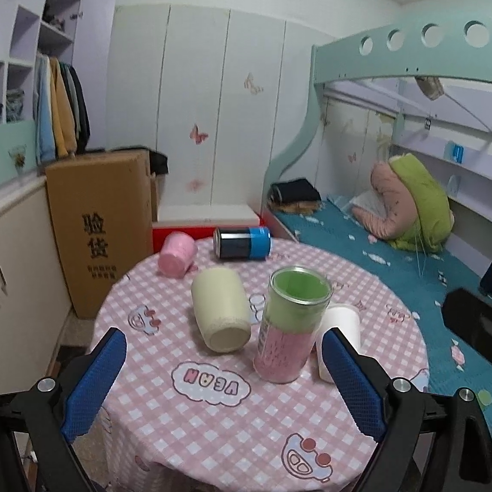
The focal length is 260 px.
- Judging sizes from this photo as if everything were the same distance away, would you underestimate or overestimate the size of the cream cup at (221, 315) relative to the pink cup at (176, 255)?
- Overestimate.
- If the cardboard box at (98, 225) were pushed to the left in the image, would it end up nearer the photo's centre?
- No.
